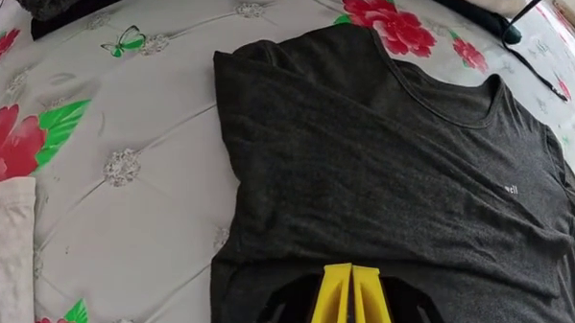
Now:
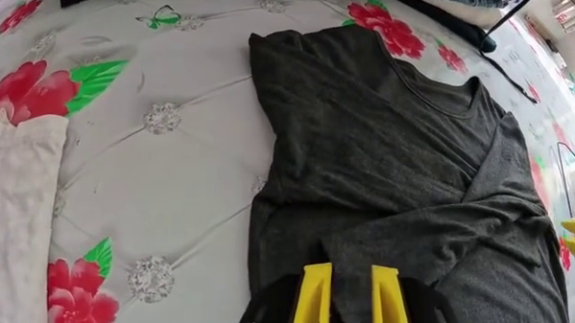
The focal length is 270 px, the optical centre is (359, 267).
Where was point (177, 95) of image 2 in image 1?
[136, 138]
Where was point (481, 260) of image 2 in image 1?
[486, 299]
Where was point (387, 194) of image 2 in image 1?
[371, 238]
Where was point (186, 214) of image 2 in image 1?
[149, 276]
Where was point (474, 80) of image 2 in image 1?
[494, 79]
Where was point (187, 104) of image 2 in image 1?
[146, 148]
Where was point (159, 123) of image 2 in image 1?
[119, 173]
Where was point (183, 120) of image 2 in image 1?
[142, 167]
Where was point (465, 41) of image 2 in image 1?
[485, 32]
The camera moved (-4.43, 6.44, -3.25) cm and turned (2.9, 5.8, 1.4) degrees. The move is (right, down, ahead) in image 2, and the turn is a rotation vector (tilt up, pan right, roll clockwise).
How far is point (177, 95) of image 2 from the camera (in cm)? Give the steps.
Match in image 1: (136, 138)
Lens distortion: too large to triangulate
Estimated depth ≈ 19.6 cm
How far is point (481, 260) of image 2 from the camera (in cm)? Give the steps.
Match in image 1: (486, 299)
Lens distortion: too large to triangulate
Estimated depth ≈ 36.2 cm
